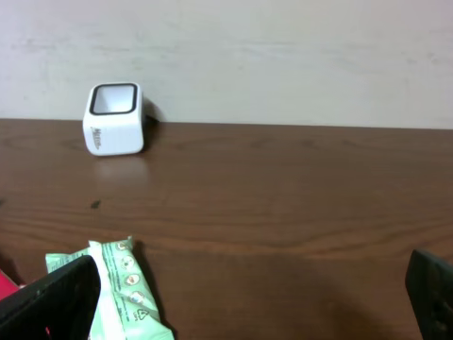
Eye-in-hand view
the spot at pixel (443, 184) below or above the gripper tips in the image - above
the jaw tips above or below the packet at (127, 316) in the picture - above
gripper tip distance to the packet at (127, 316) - 183 millimetres
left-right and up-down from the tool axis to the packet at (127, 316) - left 92 millimetres; down 129 millimetres
